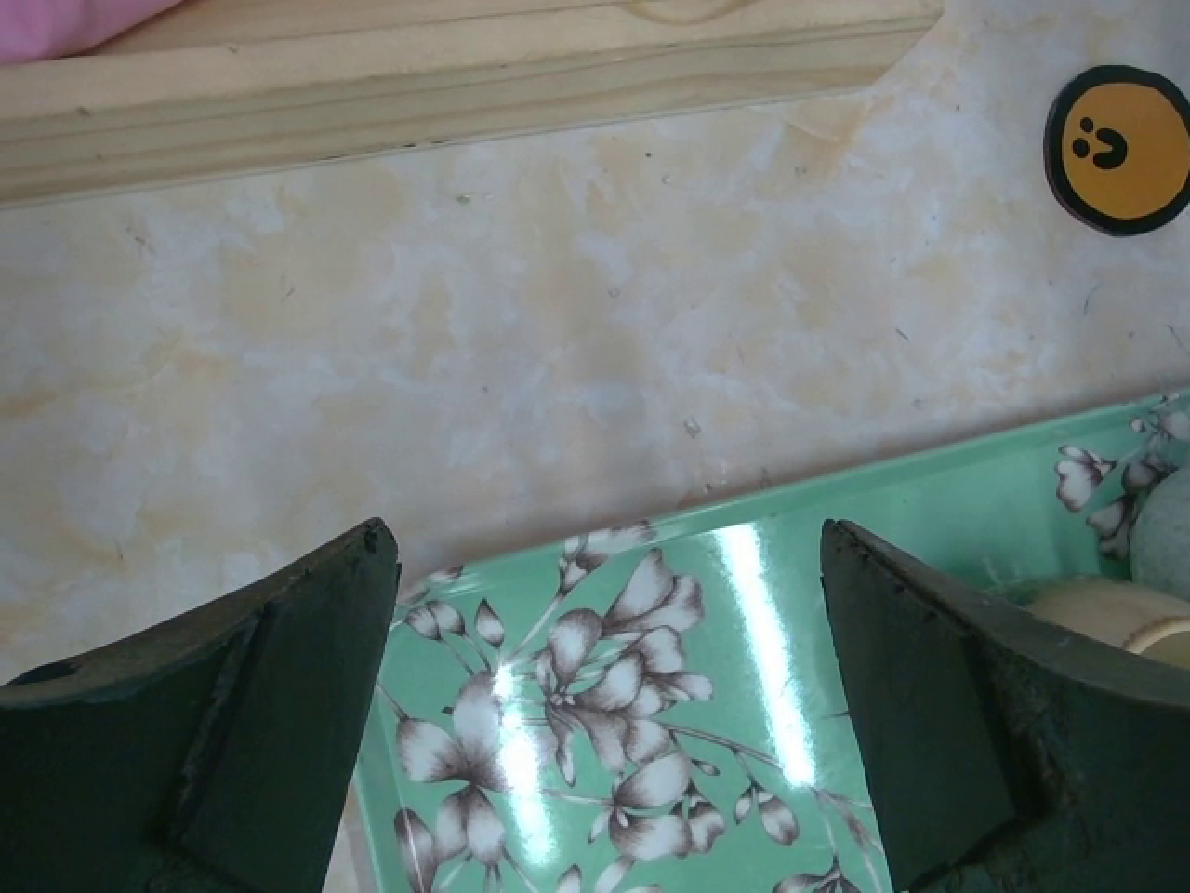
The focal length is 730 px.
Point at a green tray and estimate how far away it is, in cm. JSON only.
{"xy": [608, 707], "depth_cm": 27.4}
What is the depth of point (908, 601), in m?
0.104
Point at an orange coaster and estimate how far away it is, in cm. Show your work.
Position in the image: (1118, 131)
Endpoints: (1117, 66), (1117, 235)
Size in the image = 235 − 66 = 169 px
Real size ≈ 8.4 cm
Depth = focal length × real size / size in the image = 730 × 8.4 / 169 = 36.3 cm
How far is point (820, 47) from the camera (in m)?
0.271
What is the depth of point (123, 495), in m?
0.247
